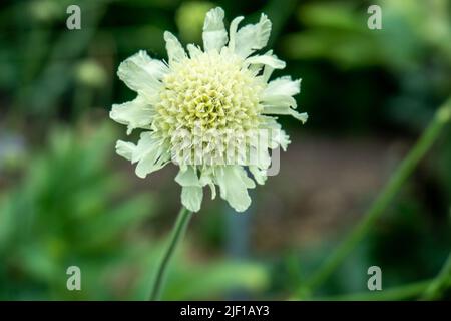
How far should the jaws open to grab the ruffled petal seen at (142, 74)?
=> 0.9 centimetres
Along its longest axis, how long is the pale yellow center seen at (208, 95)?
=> 2.7 centimetres
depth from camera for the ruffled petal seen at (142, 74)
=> 27.7 centimetres
